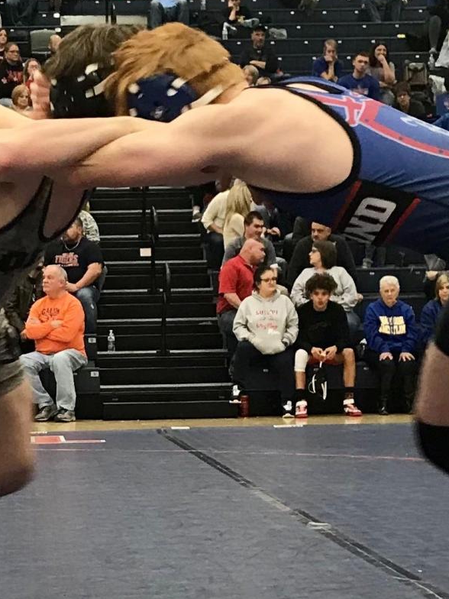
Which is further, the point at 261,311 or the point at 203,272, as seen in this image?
the point at 203,272

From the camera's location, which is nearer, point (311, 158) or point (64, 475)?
point (311, 158)

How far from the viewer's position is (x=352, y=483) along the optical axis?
562 cm

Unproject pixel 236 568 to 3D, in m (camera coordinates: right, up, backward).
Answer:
(0.03, -0.79, -3.89)

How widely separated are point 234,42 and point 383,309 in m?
6.14

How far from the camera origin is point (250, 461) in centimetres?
638

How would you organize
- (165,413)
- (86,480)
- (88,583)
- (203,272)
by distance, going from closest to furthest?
1. (88,583)
2. (86,480)
3. (165,413)
4. (203,272)

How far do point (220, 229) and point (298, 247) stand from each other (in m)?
1.10

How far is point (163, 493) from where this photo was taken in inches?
212

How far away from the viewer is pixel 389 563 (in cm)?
394

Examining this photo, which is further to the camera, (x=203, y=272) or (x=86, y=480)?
(x=203, y=272)

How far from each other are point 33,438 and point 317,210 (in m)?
5.58

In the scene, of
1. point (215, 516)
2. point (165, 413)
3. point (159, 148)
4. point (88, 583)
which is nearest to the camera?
point (159, 148)

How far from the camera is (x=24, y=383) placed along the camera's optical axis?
331cm

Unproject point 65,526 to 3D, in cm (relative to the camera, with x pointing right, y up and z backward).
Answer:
(-56, -80, -465)

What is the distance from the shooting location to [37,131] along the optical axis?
2555 millimetres

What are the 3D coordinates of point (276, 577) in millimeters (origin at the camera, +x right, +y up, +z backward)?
(146, -789, -3757)

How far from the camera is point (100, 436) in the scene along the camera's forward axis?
786cm

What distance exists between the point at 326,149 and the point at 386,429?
575 centimetres

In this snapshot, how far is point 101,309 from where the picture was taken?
10635 mm

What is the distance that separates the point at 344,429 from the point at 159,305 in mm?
2978

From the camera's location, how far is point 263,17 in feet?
53.3

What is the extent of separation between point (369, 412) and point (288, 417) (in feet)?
2.21
